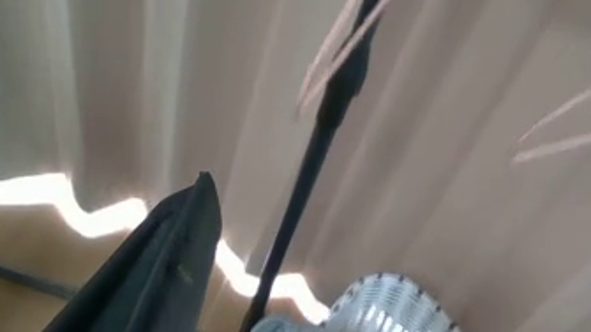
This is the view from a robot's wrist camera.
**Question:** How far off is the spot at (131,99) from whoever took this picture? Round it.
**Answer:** ~103 cm

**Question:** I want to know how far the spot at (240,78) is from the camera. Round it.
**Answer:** ~94 cm

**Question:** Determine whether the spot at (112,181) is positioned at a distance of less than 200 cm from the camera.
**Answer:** yep

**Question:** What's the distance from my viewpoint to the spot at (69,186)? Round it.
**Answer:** ~120 cm

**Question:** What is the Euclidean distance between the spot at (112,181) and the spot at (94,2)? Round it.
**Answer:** ~40 cm

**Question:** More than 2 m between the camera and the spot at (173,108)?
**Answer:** nope

